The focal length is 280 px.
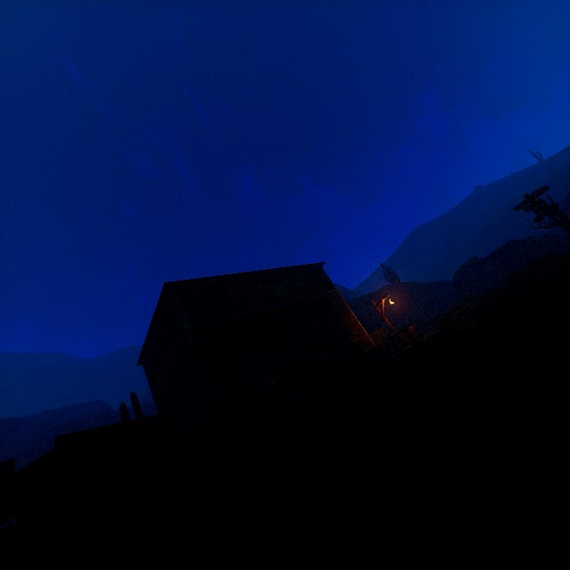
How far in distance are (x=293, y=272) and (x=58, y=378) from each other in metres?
92.1

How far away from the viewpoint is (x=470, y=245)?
59.1m

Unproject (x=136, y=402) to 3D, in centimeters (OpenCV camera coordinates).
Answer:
(-792, 625, 1522)

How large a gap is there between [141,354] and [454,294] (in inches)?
1187

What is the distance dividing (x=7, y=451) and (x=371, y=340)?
4198cm

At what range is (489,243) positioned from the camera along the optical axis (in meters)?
55.2

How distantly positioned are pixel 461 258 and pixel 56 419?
3096 inches

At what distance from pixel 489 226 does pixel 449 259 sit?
32.2 ft

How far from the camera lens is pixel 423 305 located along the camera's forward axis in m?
33.0

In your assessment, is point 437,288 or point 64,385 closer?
point 437,288

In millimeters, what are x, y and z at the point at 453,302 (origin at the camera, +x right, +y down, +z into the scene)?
(17747, 1826, 29969)

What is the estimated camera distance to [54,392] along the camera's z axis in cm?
7219

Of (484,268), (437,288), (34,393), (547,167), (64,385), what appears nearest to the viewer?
(484,268)

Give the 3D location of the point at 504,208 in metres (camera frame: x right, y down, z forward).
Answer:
(43.07, -14.94, 55.91)

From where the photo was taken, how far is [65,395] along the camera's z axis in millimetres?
71750

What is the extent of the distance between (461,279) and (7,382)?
102 metres

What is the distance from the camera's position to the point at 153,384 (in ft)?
53.9

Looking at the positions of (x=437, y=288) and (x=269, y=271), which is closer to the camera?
(x=269, y=271)

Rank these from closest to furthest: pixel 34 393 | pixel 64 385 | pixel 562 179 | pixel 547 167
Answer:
pixel 562 179
pixel 547 167
pixel 34 393
pixel 64 385

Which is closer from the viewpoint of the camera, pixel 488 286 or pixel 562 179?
pixel 488 286

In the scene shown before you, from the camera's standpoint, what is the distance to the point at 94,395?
74812 mm

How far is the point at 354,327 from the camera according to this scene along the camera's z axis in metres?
16.9

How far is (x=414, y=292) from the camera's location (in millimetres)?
35281
